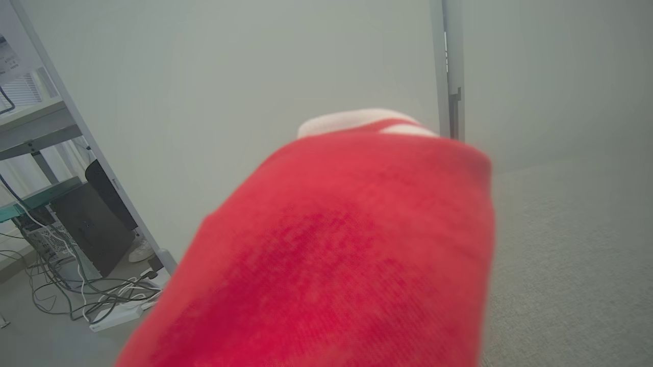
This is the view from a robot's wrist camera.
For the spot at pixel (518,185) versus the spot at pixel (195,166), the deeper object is the spot at pixel (195,166).
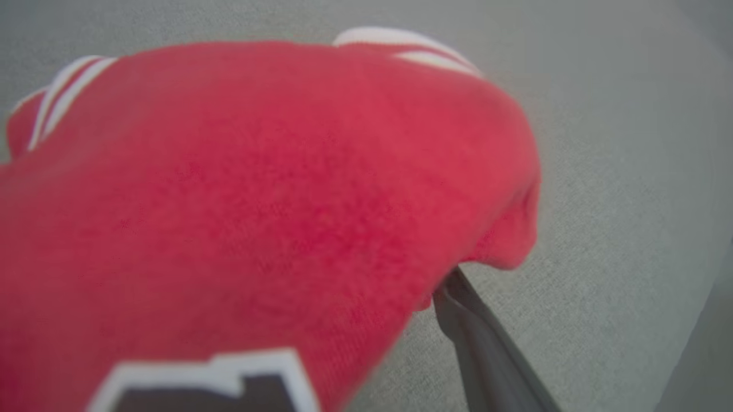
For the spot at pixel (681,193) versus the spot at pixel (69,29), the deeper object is the spot at pixel (681,193).
